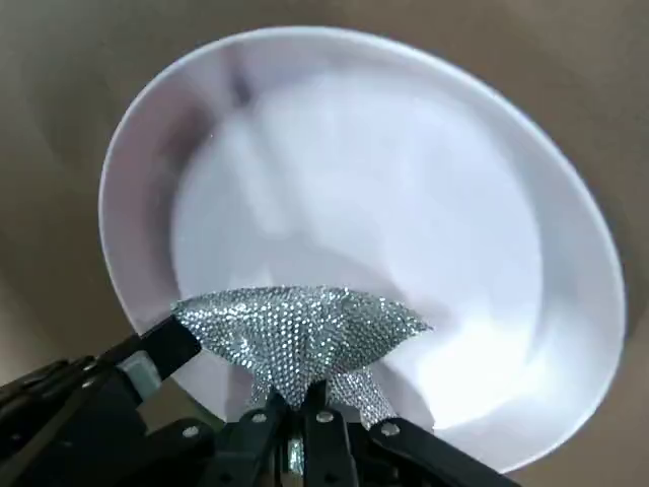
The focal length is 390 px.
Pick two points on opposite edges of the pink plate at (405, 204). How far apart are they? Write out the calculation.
Real span: about 16.4 cm
Opposite edges: (116, 129), (624, 324)
Span in pixels = sqrt((624 - 116)^2 + (324 - 129)^2) = 544 px
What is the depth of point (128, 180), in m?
0.15
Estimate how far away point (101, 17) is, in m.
0.14
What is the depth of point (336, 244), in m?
0.15
